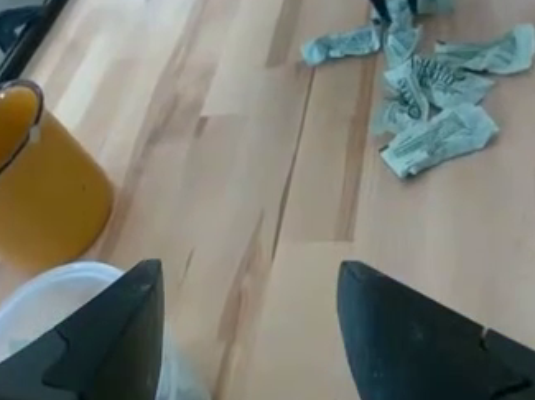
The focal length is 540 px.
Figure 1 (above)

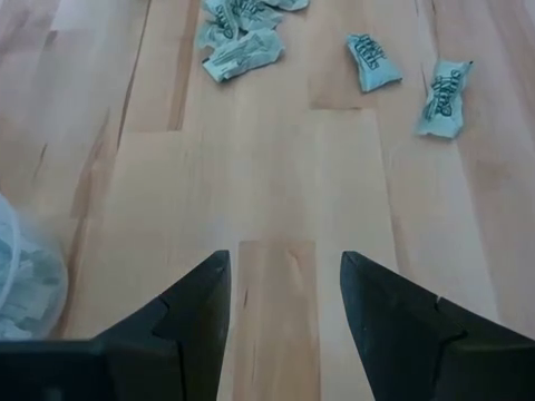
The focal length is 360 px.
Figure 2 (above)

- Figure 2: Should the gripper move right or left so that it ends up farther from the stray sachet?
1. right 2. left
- 2
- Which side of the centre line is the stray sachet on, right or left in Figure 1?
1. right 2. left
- 1
